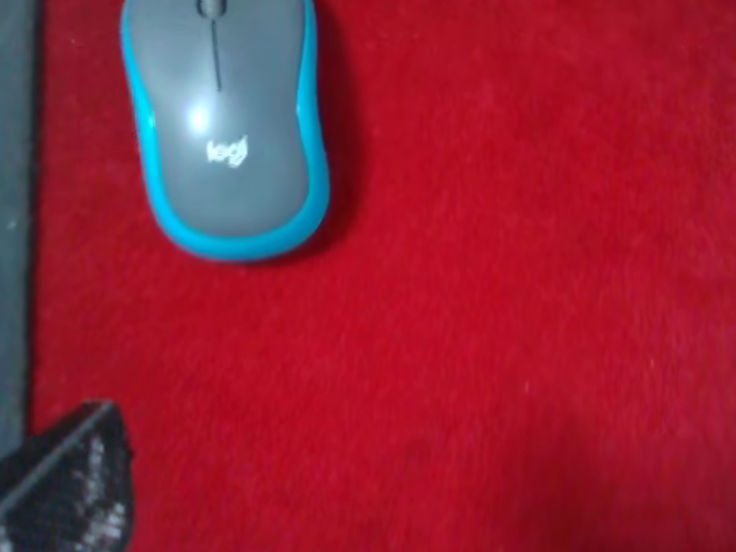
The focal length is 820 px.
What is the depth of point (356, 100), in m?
0.27
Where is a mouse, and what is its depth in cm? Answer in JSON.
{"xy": [225, 104], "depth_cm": 24.0}
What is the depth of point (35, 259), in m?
0.26
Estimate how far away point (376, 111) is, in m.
0.27
